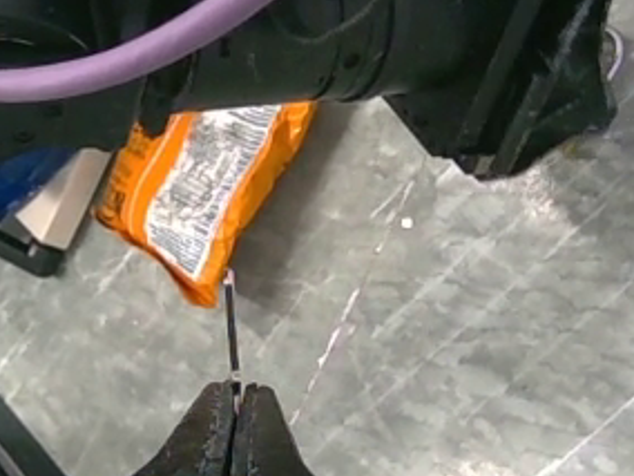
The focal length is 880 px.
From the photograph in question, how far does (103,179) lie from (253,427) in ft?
1.70

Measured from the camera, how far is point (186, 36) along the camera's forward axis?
8.20 inches

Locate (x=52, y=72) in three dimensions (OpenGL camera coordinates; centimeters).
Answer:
(-6.4, 4.0, -21.2)

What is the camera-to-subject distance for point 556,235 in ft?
1.30

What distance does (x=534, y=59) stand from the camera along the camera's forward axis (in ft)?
1.02

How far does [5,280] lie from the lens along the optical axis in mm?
676

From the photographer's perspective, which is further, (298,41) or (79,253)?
(79,253)

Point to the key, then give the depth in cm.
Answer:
(233, 331), 50.4 cm

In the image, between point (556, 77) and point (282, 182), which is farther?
point (282, 182)

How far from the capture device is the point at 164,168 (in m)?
0.52

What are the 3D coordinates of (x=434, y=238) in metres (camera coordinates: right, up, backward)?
(0.057, 0.000, -0.437)

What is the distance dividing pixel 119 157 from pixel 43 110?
13.19 inches

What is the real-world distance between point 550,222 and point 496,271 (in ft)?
0.11

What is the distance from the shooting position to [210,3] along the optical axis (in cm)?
20.5

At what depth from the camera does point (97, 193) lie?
615 mm

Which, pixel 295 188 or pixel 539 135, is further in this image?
pixel 295 188

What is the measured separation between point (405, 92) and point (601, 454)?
0.559 ft

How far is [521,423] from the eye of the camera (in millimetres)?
387
